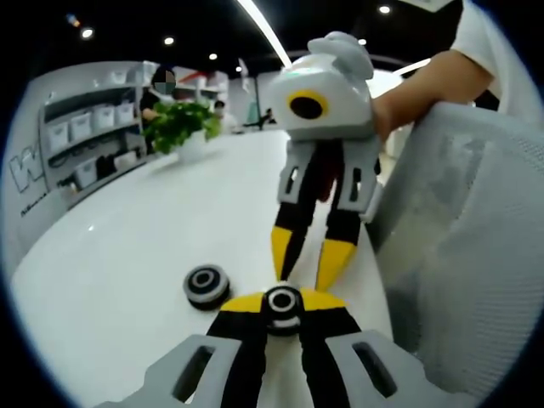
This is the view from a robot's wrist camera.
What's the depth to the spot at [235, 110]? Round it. 451 cm, roughly.
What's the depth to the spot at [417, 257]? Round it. 14 cm, roughly.
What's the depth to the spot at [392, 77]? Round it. 331 cm, roughly.
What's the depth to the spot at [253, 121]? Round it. 190 cm, roughly.
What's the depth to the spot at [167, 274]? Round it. 17 cm, roughly.
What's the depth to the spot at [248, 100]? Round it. 433 cm, roughly.
